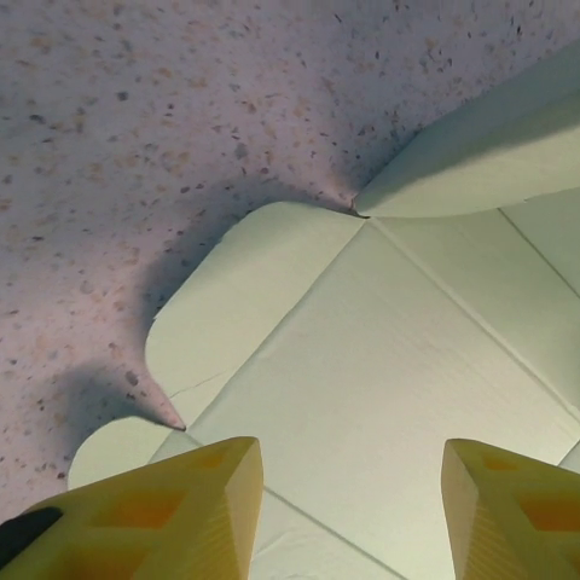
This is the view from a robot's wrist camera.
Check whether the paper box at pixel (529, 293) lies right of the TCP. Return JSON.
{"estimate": true}
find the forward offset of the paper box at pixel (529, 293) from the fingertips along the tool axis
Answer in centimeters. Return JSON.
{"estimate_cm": 10.5}
